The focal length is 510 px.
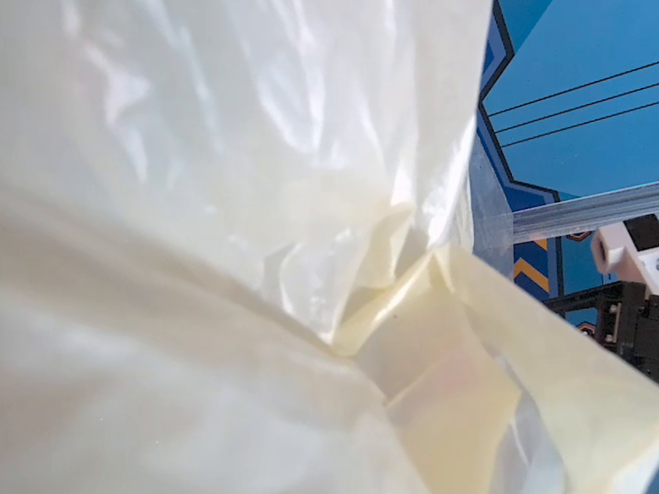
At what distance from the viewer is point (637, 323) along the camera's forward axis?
33.6 centimetres

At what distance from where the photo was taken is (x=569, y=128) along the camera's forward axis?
0.813 meters

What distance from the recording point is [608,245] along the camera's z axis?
0.410 m

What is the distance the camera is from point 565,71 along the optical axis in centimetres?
73.3

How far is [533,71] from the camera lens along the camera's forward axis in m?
0.741

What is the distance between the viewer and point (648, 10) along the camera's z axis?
0.646 meters

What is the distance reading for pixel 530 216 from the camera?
0.985m

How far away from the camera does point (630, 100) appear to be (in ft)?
2.473
